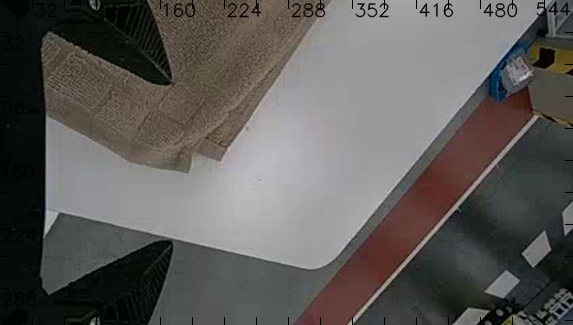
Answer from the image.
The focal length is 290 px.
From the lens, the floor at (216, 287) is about 1.6 metres away.
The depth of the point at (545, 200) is 4.1 metres.
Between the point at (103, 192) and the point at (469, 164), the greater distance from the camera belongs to the point at (469, 164).
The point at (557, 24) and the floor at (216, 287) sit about 2.5 metres from each other.
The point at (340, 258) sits 2.1 metres from the camera.
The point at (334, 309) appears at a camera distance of 2.5 metres.
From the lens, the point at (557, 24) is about 1.8 metres away.
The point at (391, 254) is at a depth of 2.5 metres.
